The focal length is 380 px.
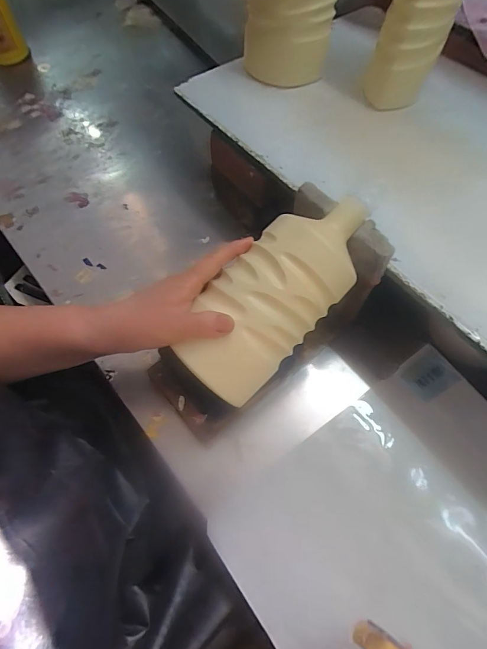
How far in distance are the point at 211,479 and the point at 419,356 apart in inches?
10.88

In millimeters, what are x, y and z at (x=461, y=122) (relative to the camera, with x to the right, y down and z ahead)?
(275, -255, 490)

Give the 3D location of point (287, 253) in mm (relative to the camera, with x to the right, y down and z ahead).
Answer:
(39, -64, 343)

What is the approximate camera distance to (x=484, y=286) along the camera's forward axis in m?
0.375

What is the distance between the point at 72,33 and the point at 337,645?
1.007 metres

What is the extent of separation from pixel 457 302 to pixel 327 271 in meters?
0.130

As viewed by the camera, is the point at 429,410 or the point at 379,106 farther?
the point at 379,106

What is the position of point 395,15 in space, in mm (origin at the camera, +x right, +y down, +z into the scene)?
(168, -344, 431)

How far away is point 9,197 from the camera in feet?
1.830

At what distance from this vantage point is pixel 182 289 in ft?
1.154

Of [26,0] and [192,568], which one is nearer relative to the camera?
[192,568]

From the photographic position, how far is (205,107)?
0.481 m

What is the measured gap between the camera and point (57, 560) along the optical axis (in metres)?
0.228

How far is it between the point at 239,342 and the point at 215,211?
0.996 ft

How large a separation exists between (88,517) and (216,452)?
0.175m

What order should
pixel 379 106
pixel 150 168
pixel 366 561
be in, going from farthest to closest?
pixel 150 168, pixel 379 106, pixel 366 561

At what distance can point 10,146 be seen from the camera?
1.966ft

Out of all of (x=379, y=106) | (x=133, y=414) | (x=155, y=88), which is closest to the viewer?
(x=133, y=414)

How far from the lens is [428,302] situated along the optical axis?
0.369 m

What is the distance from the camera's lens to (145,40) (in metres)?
0.713

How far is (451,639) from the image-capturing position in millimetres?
347

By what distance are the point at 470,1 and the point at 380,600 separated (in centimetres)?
79.8

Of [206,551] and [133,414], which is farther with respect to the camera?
[133,414]
